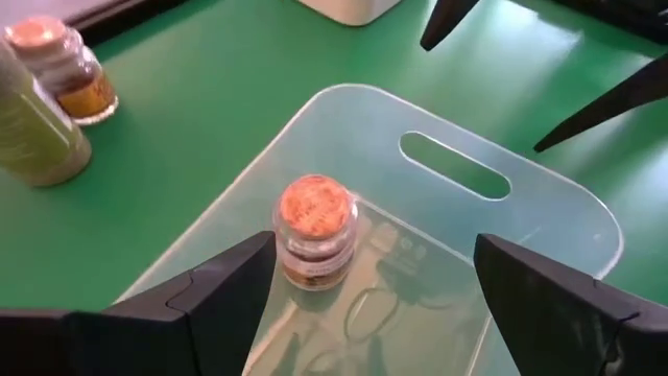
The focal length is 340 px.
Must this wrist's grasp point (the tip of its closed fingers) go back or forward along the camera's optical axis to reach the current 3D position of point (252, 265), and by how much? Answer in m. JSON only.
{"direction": "back", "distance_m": 0.024}

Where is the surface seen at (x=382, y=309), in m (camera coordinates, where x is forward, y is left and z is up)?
(0.186, -0.025, -0.065)

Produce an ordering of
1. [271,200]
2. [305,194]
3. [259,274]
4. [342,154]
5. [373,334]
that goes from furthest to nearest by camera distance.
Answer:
[342,154], [271,200], [373,334], [305,194], [259,274]

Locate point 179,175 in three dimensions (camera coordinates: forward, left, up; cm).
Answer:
(22.0, 10.3, 1.0)

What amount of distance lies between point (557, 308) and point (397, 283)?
0.129 m

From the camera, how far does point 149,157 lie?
22.6cm

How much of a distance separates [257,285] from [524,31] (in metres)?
0.392

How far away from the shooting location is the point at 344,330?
0.586ft

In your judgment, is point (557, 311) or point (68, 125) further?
point (68, 125)

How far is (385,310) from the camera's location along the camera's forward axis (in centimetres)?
18.6

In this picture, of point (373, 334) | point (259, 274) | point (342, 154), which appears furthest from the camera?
point (342, 154)

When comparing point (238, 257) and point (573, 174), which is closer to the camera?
point (238, 257)

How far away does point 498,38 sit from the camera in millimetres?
343

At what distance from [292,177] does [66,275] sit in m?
0.137

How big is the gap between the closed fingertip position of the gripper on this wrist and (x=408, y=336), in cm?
9.5

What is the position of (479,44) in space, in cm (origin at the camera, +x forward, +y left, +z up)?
(33.4, -14.2, 14.6)

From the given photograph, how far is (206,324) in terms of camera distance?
0.230ft

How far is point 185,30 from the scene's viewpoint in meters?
0.302

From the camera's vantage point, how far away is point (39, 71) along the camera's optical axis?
19.8 cm

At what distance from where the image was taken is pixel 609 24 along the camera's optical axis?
0.375 metres

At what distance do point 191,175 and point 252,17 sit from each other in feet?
0.614

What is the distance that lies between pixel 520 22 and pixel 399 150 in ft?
0.799

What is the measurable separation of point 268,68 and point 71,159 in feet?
0.515

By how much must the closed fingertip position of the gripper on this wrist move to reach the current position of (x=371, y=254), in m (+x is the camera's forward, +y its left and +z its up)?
(0.094, -0.010, -0.019)

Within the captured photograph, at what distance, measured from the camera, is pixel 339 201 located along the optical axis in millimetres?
147

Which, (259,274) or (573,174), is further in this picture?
(573,174)

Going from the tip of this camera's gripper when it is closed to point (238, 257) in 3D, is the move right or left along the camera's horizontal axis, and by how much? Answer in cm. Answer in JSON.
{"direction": "left", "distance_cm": 3.5}
